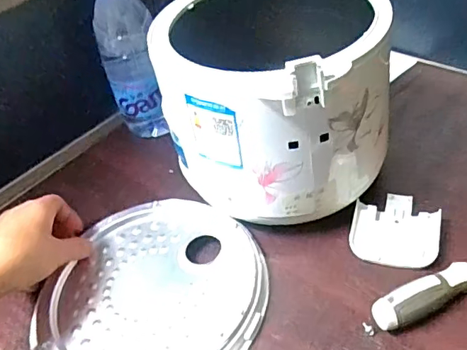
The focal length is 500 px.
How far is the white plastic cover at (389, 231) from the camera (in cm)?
46.1
